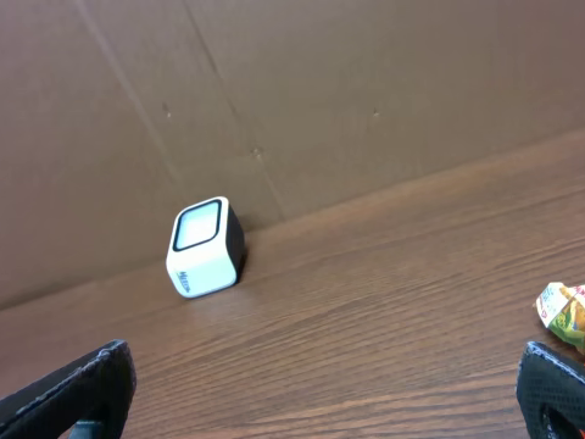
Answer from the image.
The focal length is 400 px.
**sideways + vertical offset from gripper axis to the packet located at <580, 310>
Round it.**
Right 16 cm / down 9 cm.

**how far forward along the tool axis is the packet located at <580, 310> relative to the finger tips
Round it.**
About 13 cm.

